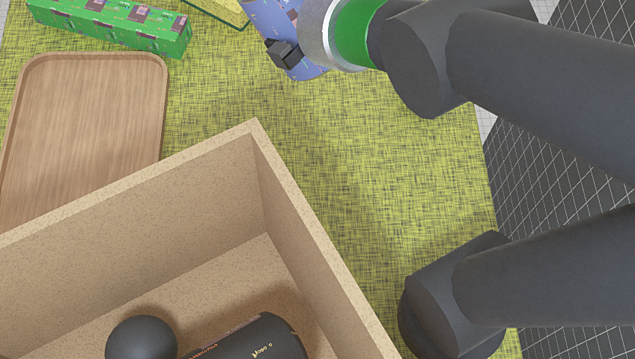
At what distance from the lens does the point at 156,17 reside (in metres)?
0.756

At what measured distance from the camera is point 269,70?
0.771 m

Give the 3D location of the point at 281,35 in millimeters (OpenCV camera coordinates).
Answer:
(-35, -142, 612)

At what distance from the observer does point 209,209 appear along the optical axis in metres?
0.556

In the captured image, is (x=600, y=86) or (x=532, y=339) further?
(x=532, y=339)

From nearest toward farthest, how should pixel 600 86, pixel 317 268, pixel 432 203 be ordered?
pixel 600 86
pixel 317 268
pixel 432 203

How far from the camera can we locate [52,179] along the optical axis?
27.52 inches

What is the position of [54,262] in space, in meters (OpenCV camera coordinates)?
(-0.209, 0.066, 0.492)

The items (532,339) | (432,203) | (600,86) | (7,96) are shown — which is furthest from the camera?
(532,339)

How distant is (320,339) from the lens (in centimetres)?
62.7

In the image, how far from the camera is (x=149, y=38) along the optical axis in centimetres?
75.2

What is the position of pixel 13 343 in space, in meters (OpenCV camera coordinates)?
(-0.284, 0.153, 0.579)

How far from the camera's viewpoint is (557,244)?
0.352 meters

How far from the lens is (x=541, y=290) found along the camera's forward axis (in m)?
0.365

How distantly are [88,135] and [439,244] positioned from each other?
421 millimetres

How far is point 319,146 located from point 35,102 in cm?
34.4

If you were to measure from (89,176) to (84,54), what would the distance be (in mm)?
163

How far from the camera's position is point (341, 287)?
432 millimetres

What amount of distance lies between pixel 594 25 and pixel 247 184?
725mm

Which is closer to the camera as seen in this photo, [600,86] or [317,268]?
[600,86]

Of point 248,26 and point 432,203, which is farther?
point 248,26

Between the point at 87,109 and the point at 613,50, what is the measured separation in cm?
60.7

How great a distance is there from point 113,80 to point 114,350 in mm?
346
